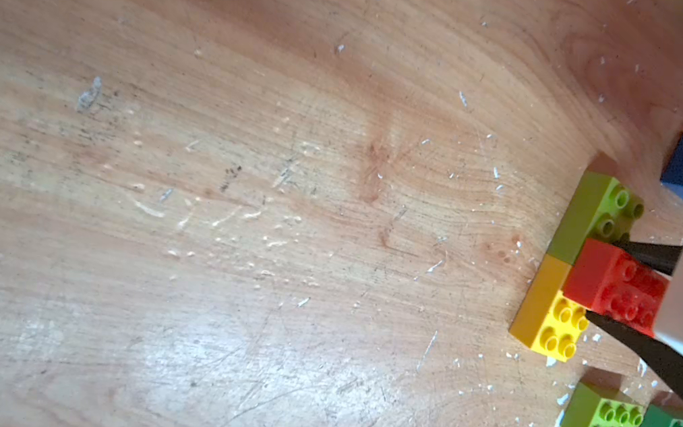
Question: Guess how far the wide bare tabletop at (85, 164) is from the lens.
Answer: 16.4 centimeters.

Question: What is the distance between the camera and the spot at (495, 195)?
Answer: 22.5 centimeters.

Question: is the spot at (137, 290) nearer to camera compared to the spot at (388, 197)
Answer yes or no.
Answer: Yes.

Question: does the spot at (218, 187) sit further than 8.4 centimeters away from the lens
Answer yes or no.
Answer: Yes.

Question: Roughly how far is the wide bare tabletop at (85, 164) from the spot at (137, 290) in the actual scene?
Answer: 4.6 centimeters.

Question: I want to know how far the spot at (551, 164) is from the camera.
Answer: 23.4 centimeters.

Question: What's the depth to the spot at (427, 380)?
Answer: 23.6 centimeters.

